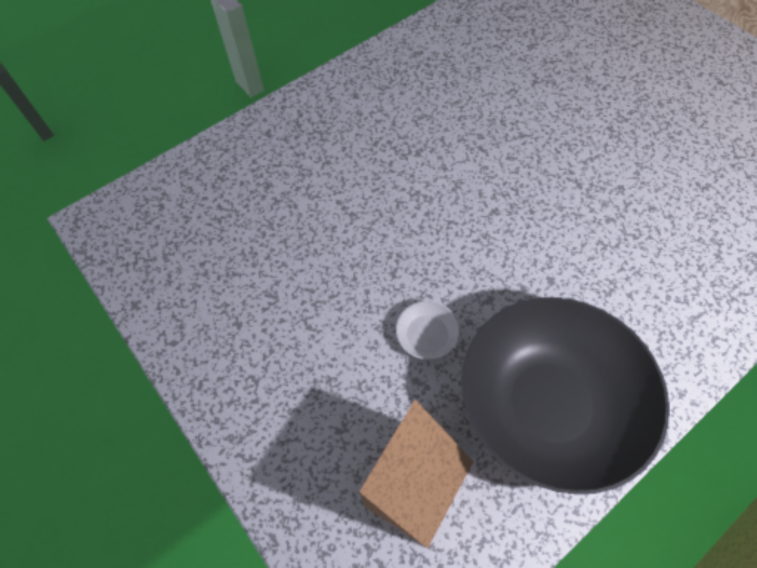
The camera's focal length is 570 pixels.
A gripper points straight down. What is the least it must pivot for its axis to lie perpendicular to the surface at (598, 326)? Approx. 58°
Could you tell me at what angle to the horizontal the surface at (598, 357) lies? Approx. 40°
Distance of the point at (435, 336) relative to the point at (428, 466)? Approx. 134 mm
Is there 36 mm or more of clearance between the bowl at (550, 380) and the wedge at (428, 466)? No
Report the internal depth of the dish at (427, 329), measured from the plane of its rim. Approx. 10 mm
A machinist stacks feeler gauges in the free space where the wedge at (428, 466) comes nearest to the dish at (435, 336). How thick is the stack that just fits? Approx. 59 mm
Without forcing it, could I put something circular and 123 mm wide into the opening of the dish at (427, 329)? No
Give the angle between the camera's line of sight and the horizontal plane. Approx. 61°
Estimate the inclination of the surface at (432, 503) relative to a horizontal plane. Approx. 51°
